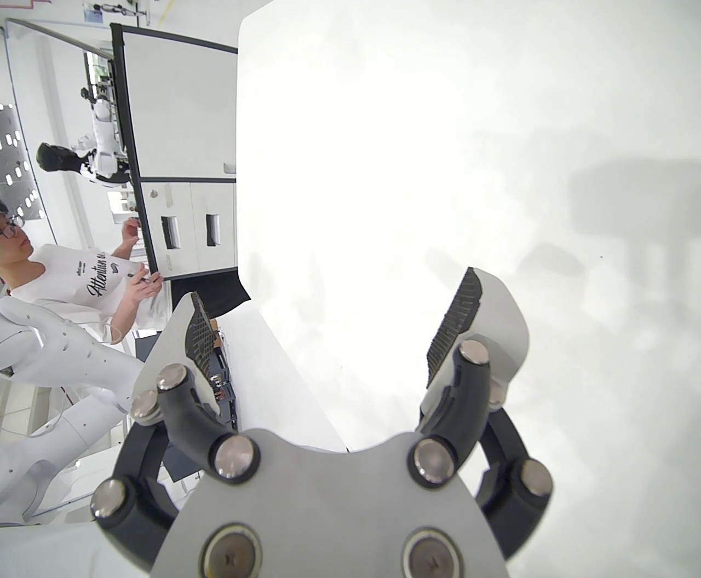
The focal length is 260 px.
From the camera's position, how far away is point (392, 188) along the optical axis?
0.817ft

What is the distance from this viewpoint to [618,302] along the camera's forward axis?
13.1 centimetres

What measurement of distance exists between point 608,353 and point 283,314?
0.468 metres

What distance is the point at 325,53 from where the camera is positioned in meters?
0.290

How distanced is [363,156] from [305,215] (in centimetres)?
14.3

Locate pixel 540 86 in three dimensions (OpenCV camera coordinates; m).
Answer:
(0.118, -0.112, 0.142)

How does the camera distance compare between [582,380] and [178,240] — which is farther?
[178,240]

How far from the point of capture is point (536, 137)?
5.87 inches

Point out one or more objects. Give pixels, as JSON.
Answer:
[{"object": "person", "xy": [82, 278]}]

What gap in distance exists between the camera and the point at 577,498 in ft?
0.512

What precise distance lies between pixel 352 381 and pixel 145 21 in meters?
9.126

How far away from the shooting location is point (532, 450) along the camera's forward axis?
179mm

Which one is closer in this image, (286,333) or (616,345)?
(616,345)

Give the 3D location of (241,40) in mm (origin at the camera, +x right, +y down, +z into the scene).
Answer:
(-184, -443, 466)

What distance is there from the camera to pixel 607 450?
5.54 inches

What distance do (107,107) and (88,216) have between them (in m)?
4.971

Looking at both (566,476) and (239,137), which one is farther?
(239,137)

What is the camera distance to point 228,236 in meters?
0.975
